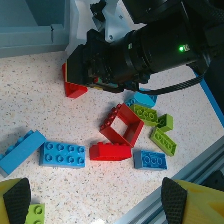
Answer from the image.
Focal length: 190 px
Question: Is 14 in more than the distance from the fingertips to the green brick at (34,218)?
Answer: Yes.

